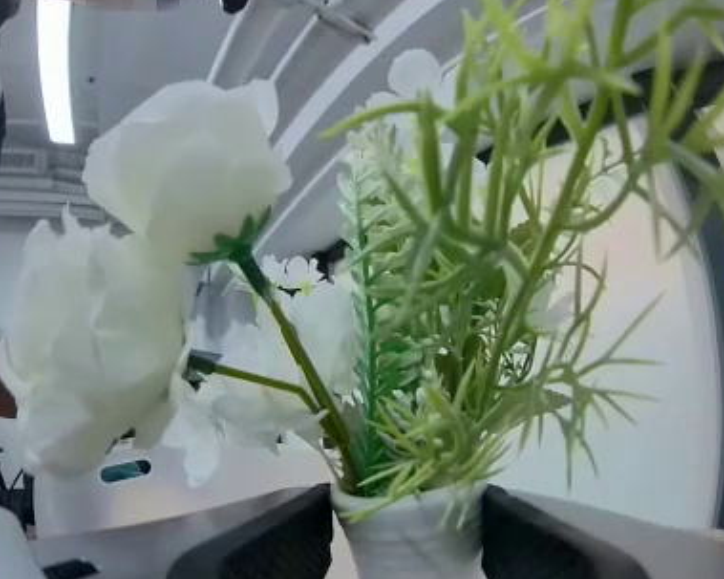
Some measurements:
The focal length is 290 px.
<question>Roughly how much farther back than point <638, 413> is point <593, 430>?
(A) 0.174 m
(B) 0.037 m
(C) 0.080 m</question>
<answer>C</answer>
<question>Which is nearer in depth, point <671, 371> or point <644, 278>?
(A) point <671, 371>
(B) point <644, 278></question>
<answer>A</answer>
<question>How much further from the camera does point <216, 285> appear to be than point <606, 350>?
(A) 3.851 m
(B) 12.634 m
(C) 6.975 m
(D) 2.126 m</question>
<answer>D</answer>
<question>How far is point <650, 299> from where the picture was taken?
(A) 0.511 m
(B) 0.143 m
(C) 0.270 m
(D) 0.967 m</question>
<answer>A</answer>
